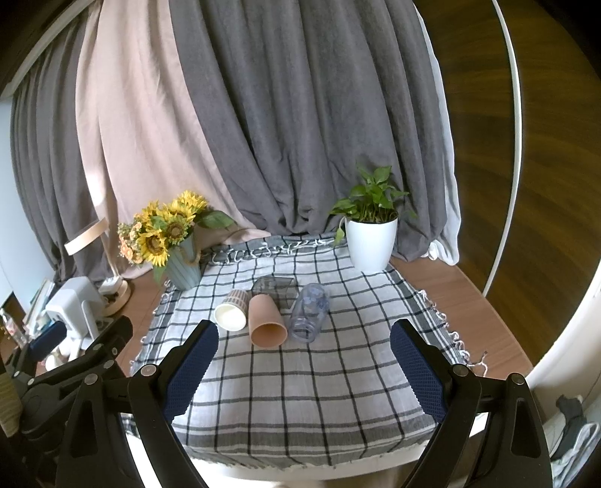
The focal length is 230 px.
**Question:** in the picture how much farther away pixel [472, 160] is than pixel [268, 434]
Report lengths in inches.
**Answer:** 5.5 inches.

**Question:** In this picture, how far from the camera is pixel [289, 235] (inches)?
**Answer:** 30.0 inches.

**Question:** Guess how far pixel [337, 75] is from the lens. Report lengths in inches.
**Answer:** 18.4 inches.

**Question:** Let me know the depth of pixel [450, 302]. Report lengths in inches.
**Answer:** 18.8 inches.

**Question:** What depth does the camera see pixel [197, 140] at (inches)?
**Answer:** 23.8 inches.

**Question:** Tell me if pixel [437, 119] is nearer to the camera than 7.4 inches. (yes/no)
**Answer:** No.

